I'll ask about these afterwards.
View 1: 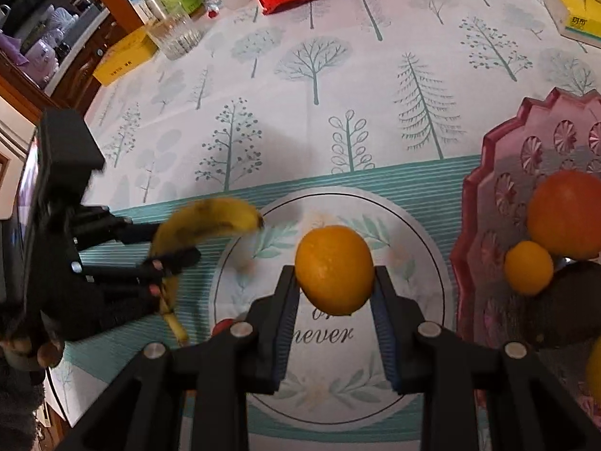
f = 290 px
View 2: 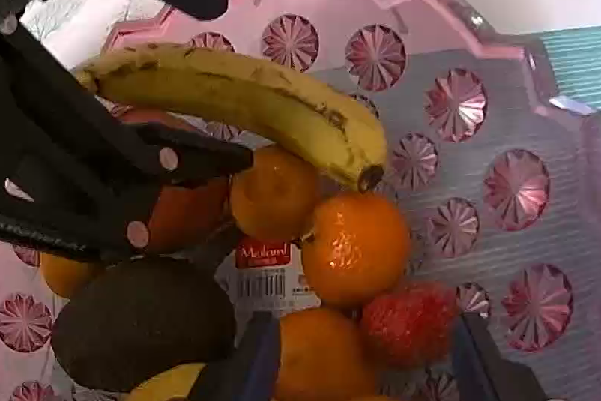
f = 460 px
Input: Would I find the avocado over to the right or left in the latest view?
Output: left
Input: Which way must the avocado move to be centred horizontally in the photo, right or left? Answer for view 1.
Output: left
